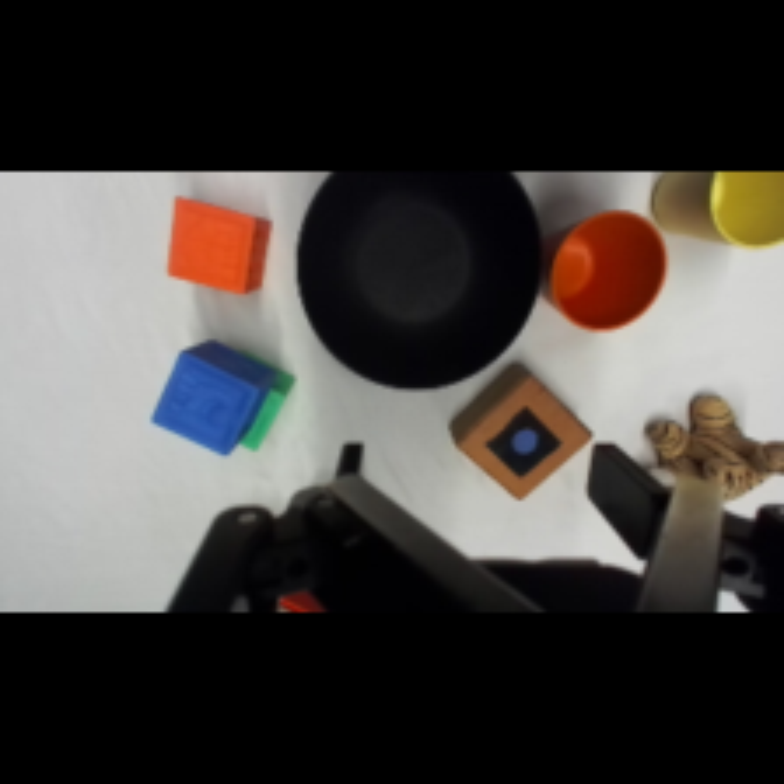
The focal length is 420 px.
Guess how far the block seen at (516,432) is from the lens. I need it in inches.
approx. 14.5 in
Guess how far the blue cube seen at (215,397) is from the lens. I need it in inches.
approx. 11.1 in
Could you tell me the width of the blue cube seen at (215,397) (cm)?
approx. 5.8 cm
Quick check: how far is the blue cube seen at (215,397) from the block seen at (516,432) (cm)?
approx. 24.4 cm
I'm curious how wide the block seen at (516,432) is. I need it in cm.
approx. 9.2 cm
